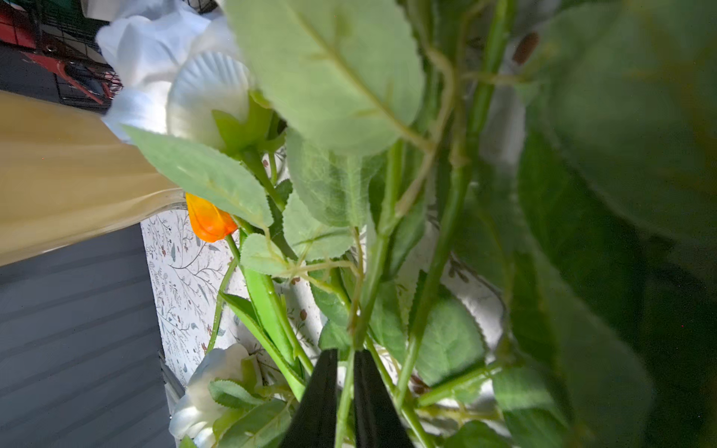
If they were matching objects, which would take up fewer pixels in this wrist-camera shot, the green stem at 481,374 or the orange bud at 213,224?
The orange bud.
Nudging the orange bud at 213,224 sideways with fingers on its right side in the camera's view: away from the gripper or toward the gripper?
Away from the gripper.
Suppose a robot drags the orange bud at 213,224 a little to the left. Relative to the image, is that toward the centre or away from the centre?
Away from the centre.
